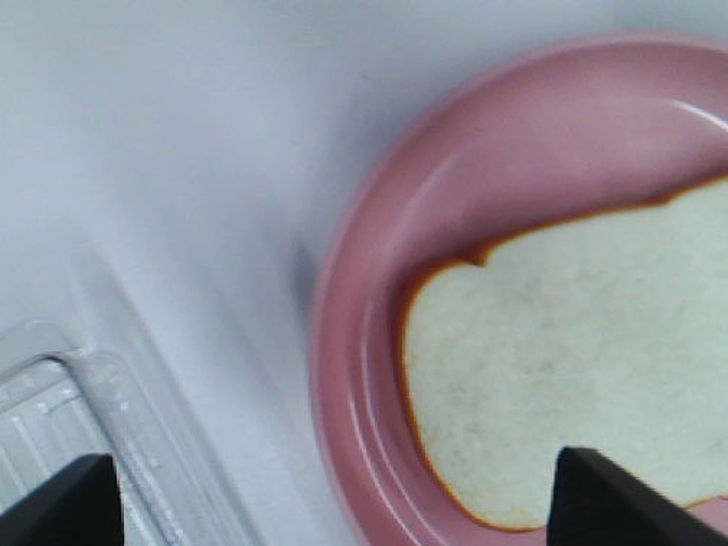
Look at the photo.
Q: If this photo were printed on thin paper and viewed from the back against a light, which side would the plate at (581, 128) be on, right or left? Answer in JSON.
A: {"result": "left"}
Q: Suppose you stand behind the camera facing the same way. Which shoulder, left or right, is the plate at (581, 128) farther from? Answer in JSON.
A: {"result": "left"}
